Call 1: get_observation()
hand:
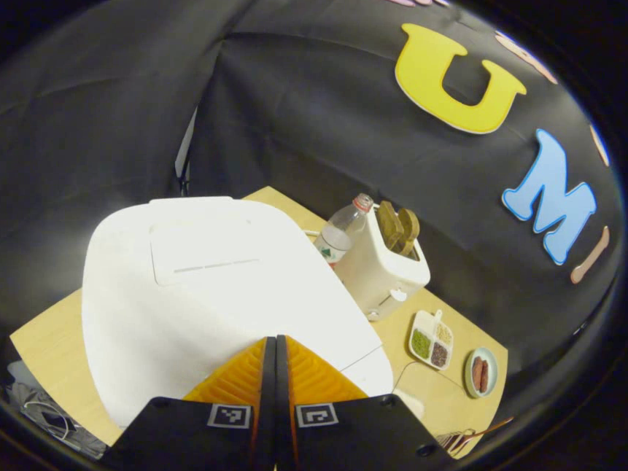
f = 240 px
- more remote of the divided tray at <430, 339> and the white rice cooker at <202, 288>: the divided tray
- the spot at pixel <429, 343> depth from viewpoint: 486mm
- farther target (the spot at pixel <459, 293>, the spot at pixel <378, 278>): the spot at pixel <459, 293>
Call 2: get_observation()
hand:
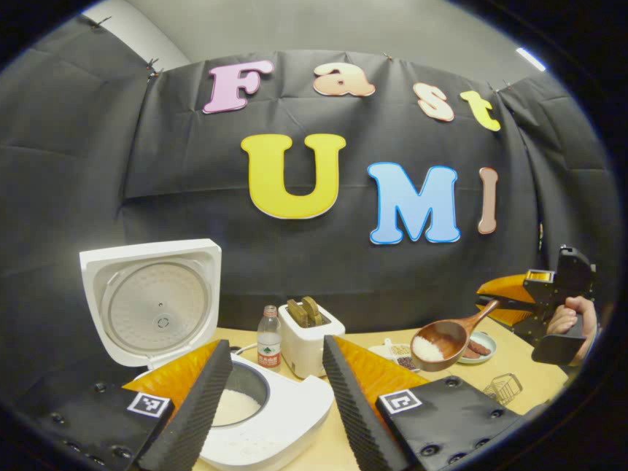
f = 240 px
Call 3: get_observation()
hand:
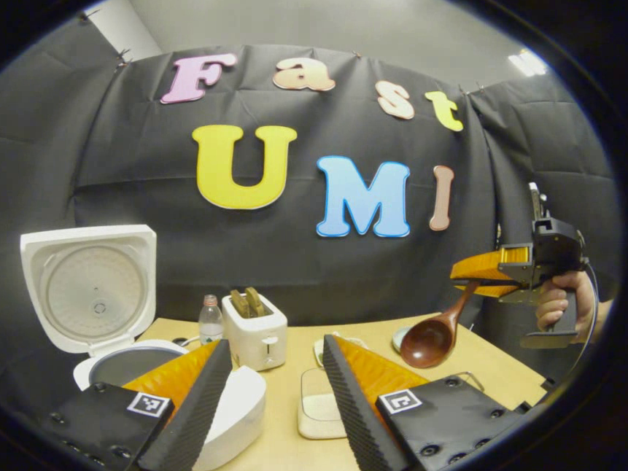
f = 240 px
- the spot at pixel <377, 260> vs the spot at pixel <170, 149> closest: the spot at pixel <170, 149>
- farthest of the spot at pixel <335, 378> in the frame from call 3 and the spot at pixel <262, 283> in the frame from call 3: the spot at pixel <262, 283> in the frame from call 3
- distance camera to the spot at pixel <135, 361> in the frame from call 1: 99mm
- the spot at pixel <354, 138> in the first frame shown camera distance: 551mm
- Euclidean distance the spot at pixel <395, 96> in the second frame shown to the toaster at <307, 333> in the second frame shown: 1024mm
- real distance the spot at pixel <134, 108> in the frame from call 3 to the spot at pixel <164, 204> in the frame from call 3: 506mm
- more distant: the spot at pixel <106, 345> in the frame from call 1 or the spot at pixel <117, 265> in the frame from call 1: the spot at pixel <117, 265> in the frame from call 1
